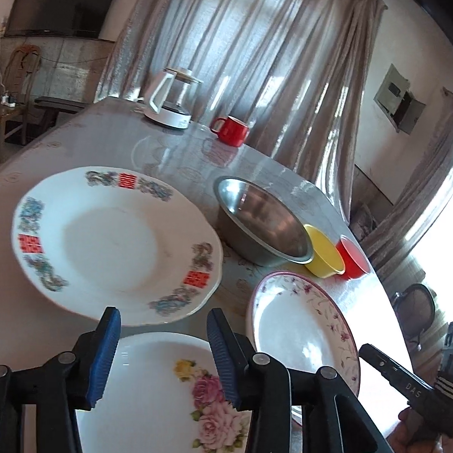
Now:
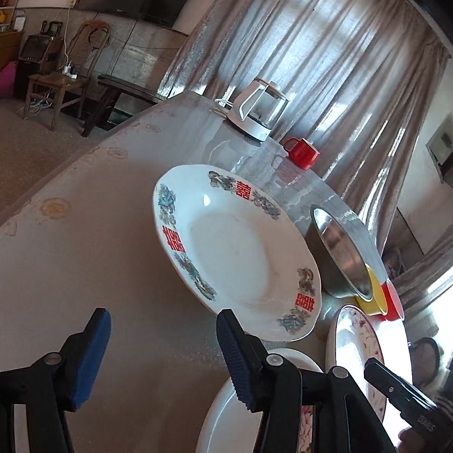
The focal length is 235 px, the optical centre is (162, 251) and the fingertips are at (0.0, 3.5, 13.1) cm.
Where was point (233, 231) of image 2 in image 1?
[115, 223]
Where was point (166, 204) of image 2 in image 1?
[30, 214]
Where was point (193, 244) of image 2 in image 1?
[63, 244]
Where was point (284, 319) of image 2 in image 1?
[160, 301]
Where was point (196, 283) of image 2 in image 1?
[43, 278]
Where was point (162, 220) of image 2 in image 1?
[20, 229]
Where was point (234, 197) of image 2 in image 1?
[117, 189]
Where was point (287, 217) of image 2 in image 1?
[182, 195]
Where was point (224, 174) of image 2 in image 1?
[105, 170]
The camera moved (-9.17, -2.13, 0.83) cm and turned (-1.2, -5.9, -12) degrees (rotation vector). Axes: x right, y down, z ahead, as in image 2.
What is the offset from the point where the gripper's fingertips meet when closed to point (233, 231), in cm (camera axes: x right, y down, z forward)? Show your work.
Same point in image 1: (115, 223)
Lens distortion: small
Without the rotation = (115, 223) rotated by (1.2, 5.9, 12) degrees = (147, 212)
Shift in x = 147 - 233 = -86 px
Pixels from centre = 147 - 162 = -15 px
Depth = (focal length × move right - pixels from centre × move ahead) / shift = (235 × (-9.17) - (-15) × 0.83) / (-86) = (-2154.95 - (-12.45)) / (-86) = -2142.5 / (-86) = 24.9 cm
Right of the camera ≈ 7.7 cm
Down from the camera ≈ -2.1 cm
Offset = (right, down, depth) - fingertips = (7.7, -2.1, 24.9) - (0.0, 3.5, 13.1) = (7.7, -5.6, 11.8) cm
Between the fingers? no
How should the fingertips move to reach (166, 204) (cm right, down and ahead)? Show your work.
Same point in image 1: (30, 214)
Lens distortion: too large to triangulate
Depth by eye ≈ 18.4 cm
Right of the camera = (x - centre x) × depth / focal length = (166 - 162) × 18.4 / 235 = 0.3 cm
Down from the camera = (y - centre y) × depth / focal length = (204 - 251) × 18.4 / 235 = -3.7 cm
Offset = (right, down, depth) - fingertips = (0.3, -3.7, 18.4) - (0.0, 3.5, 13.1) = (0.3, -7.2, 5.3) cm
Between the fingers? no
